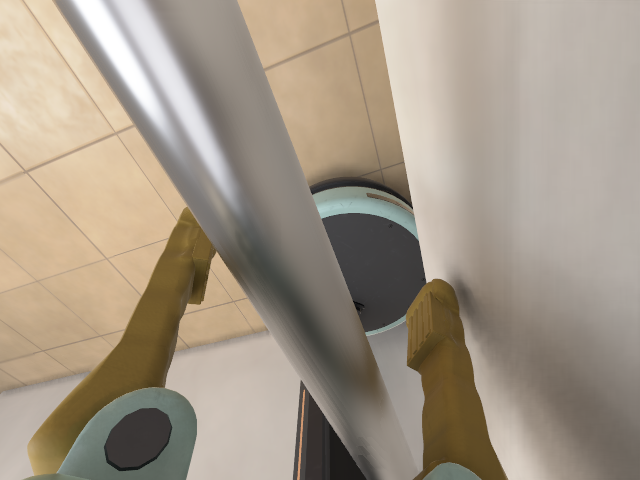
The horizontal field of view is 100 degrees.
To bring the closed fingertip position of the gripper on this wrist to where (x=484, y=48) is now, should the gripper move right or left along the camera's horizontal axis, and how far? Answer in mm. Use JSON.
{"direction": "right", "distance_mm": 34}

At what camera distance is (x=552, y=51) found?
4.1 centimetres

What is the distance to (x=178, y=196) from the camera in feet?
2.469

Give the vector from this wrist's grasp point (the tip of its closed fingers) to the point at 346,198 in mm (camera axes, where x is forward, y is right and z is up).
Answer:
(414, 53, 97)

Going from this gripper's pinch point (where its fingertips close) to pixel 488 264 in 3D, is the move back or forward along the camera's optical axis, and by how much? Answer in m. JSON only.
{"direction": "back", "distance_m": 0.048}

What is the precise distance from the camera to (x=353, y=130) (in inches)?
25.78

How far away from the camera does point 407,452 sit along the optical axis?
0.334 ft

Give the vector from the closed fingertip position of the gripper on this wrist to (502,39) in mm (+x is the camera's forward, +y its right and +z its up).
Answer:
(-84, 34, 50)

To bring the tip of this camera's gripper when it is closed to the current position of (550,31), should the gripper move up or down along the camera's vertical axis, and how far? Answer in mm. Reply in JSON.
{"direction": "up", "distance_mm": 44}

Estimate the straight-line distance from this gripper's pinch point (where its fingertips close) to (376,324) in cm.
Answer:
64.2

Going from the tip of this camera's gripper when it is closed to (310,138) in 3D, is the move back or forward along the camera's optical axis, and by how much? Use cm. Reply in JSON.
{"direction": "forward", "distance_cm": 53.1}

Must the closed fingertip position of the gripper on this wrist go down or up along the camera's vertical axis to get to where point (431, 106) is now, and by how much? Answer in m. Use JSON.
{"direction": "up", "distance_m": 0.061}

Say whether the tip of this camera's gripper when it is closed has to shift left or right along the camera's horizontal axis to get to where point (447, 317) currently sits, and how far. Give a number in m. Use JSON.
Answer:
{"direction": "right", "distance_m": 0.053}

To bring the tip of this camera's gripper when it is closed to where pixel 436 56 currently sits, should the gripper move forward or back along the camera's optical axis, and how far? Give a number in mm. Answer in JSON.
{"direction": "back", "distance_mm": 54}

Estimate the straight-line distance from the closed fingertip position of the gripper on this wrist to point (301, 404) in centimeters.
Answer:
44.3

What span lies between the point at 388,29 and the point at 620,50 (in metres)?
0.120

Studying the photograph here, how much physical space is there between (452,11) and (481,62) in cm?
1.8

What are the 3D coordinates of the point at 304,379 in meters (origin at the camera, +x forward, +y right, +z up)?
(0.068, -0.004, -0.035)

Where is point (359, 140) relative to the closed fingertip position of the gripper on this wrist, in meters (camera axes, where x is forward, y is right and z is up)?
(0.531, 0.097, 0.259)
